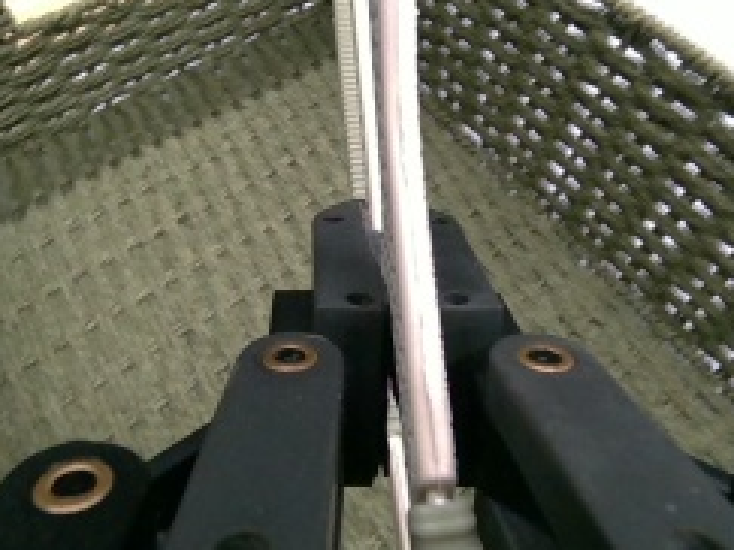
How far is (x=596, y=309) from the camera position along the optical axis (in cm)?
28.8

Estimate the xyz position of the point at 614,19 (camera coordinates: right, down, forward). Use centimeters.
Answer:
(8.4, -8.7, 22.5)

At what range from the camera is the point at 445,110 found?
1.095 ft

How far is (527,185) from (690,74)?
10.5cm

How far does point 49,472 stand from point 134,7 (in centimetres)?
29.3

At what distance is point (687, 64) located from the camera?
8.34 inches

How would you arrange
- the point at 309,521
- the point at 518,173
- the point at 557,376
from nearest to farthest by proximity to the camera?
the point at 309,521, the point at 557,376, the point at 518,173

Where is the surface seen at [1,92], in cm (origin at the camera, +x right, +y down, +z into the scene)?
(-16.8, -8.4, 29.1)

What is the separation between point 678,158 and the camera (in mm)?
233

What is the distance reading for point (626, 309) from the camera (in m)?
0.29

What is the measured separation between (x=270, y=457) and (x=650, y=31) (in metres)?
0.21

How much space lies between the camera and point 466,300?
9.0 centimetres

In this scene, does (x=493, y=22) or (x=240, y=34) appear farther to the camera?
(x=240, y=34)

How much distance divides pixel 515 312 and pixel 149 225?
17.1 cm

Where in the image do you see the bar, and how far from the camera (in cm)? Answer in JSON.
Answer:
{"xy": [394, 125], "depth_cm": 8.0}

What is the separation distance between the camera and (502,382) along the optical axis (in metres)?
0.07

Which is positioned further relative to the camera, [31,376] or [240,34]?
[240,34]

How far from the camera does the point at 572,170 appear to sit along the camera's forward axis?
0.28 meters
